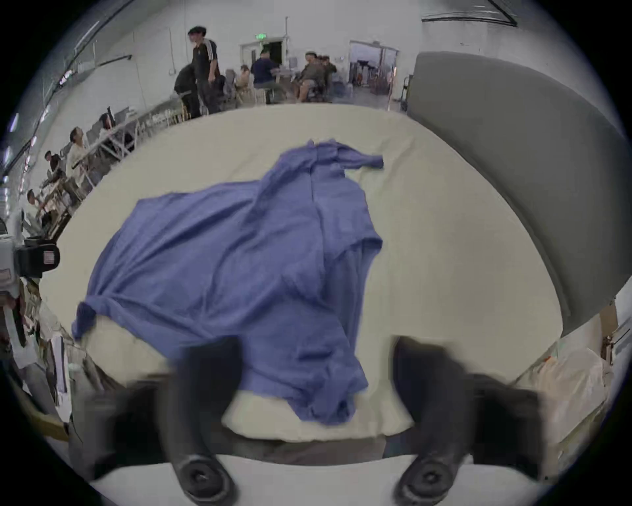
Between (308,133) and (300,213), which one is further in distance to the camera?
(308,133)

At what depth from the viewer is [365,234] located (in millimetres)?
266

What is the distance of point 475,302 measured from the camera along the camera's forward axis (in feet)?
0.70

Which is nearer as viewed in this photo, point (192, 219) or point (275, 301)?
point (275, 301)

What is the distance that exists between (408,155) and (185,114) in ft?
17.55

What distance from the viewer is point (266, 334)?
186 millimetres

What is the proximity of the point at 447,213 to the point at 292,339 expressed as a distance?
379 mm

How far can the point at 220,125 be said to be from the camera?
27.88 inches

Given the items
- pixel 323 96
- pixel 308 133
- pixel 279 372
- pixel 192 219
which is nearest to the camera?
pixel 279 372

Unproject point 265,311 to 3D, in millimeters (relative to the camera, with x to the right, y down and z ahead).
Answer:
(-56, 66, 199)

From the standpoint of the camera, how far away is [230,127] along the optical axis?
2.167 ft

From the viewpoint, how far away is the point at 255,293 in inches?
8.36

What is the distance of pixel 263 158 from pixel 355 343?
45.5cm

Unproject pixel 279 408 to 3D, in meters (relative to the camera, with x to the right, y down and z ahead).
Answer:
(-0.037, 0.158, 0.144)

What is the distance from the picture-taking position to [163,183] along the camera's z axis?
0.39m

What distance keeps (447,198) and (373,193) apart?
0.650ft

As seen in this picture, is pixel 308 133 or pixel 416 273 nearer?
pixel 416 273

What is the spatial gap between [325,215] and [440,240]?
207 mm

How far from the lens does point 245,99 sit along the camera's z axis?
143.26 inches

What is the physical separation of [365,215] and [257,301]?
212 mm

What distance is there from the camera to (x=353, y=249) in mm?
249

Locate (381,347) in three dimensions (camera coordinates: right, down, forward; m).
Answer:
(0.074, 0.108, 0.188)

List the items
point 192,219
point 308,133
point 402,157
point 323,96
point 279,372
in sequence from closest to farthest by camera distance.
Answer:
1. point 279,372
2. point 192,219
3. point 402,157
4. point 308,133
5. point 323,96
